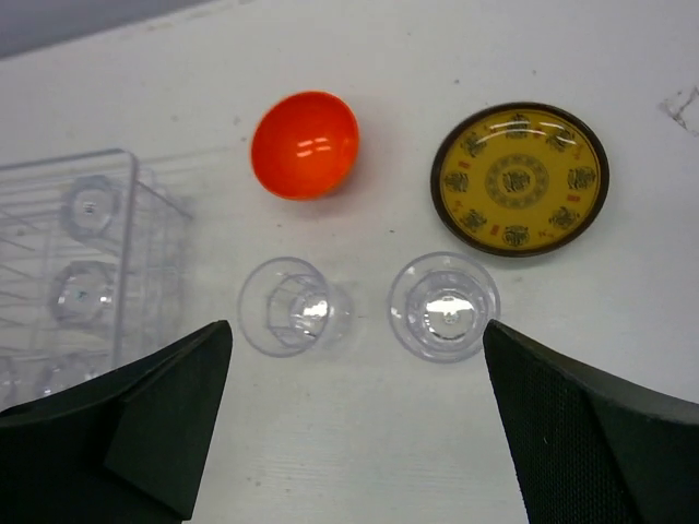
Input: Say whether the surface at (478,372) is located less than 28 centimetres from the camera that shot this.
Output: No
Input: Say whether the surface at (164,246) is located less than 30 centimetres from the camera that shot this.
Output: No
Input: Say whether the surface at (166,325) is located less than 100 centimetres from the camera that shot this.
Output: Yes
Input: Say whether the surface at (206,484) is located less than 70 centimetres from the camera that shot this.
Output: Yes
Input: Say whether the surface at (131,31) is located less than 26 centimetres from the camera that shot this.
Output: No
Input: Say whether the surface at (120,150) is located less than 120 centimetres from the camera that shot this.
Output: Yes
